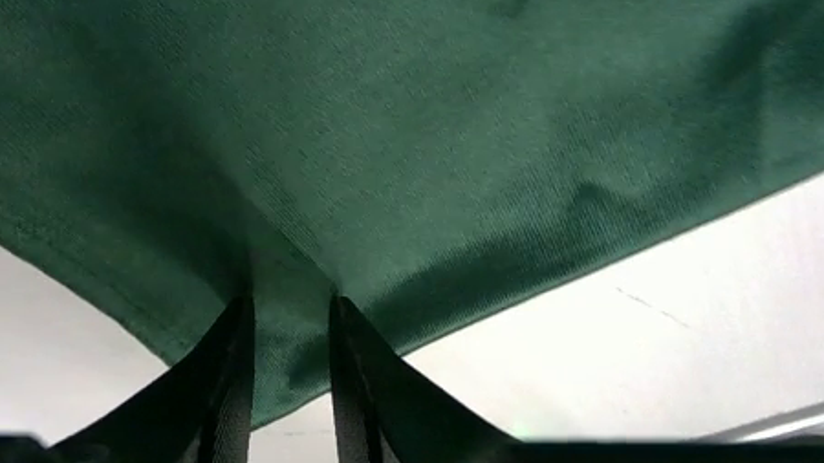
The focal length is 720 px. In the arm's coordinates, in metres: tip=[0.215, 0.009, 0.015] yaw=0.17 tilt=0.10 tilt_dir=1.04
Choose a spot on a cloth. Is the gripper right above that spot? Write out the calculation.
Cloth: at (416, 46)
Going straight down, the gripper lands at: (288, 291)
Offset right in the image ≈ 0.021 m
Offset up in the image ≈ 0.057 m
Image right, in the arm's axes = (cos(yaw), sin(yaw)) = (cos(0.17), sin(0.17)) = (0.986, 0.169)
Image up, in the arm's axes = (-sin(yaw), cos(yaw)) = (-0.169, 0.986)
Move = offset right · image right + offset up · image up = 0.021 · (0.986, 0.169) + 0.057 · (-0.169, 0.986) = (0.011, 0.060) m
Goal = tip + move = (0.215, 0.009) + (0.011, 0.060) = (0.226, 0.069) m
Distance to move = √(0.011² + 0.060²) = 0.061 m
Lined up (within 0.02 m)? 0.061 ≥ 0.02, so no
